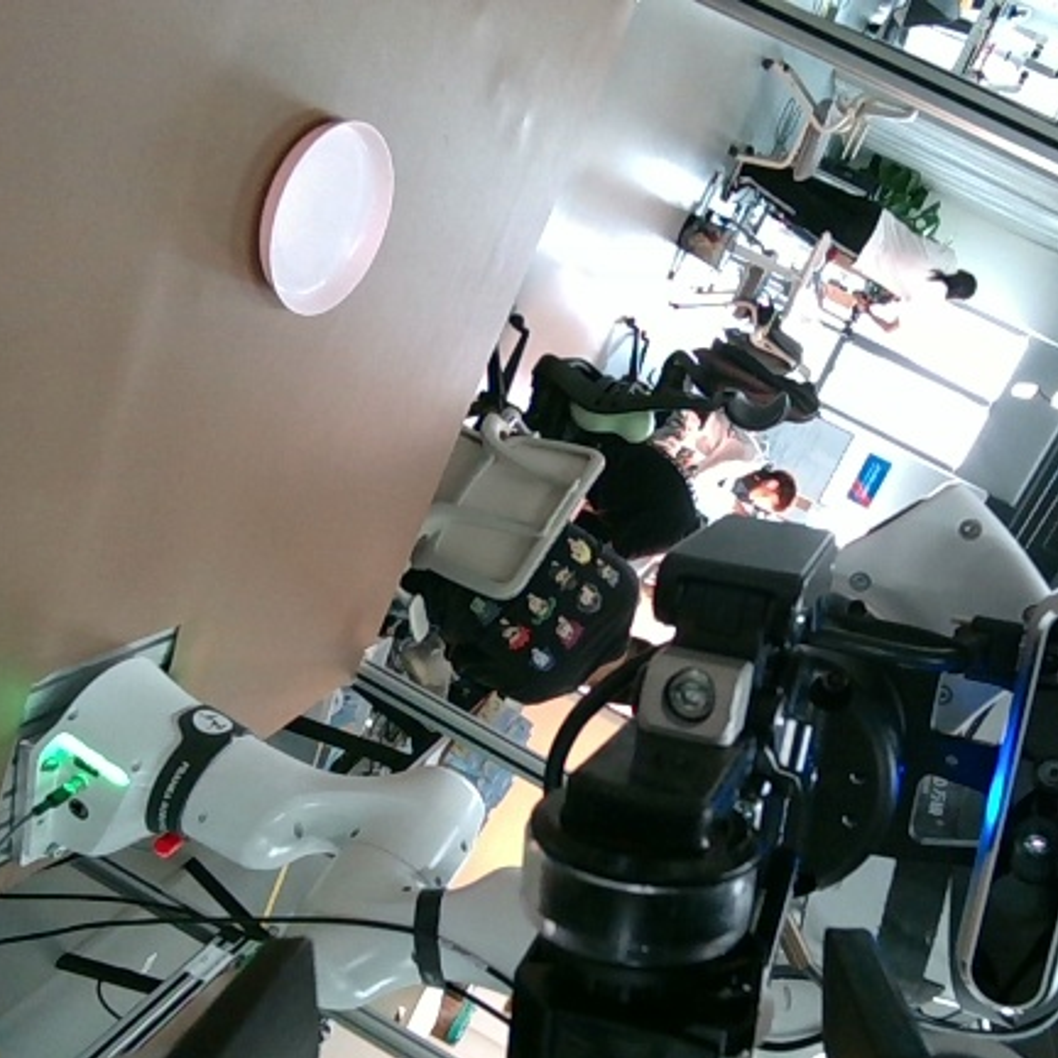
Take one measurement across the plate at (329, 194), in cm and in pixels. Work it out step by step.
Physical size ≈ 18.0 cm
Edges: (294, 309), (356, 121)
Size in the image = √((356 − 294)² + (309 − 121)²) = 198 px
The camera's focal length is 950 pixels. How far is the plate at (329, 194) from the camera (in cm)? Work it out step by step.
Depth = focal length × physical size ÷ size in the image = 950 × 18.0 ÷ 198 = 86.4 cm
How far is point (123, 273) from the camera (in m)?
0.703
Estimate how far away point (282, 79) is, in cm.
76.0
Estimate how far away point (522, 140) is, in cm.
121.7
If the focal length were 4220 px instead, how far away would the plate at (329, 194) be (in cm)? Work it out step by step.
Depth = focal length × physical size ÷ size in the image = 4220 × 18.0 ÷ 198 = 383.6 cm
